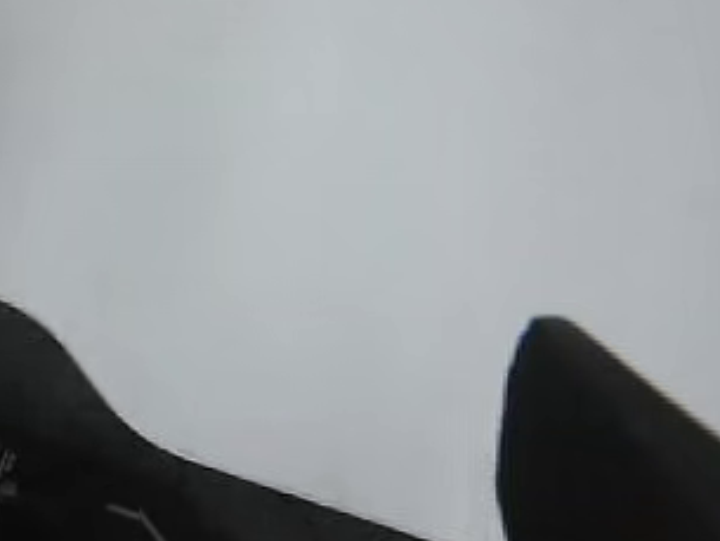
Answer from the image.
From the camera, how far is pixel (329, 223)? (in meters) about 0.290m
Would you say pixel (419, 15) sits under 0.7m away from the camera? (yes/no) yes
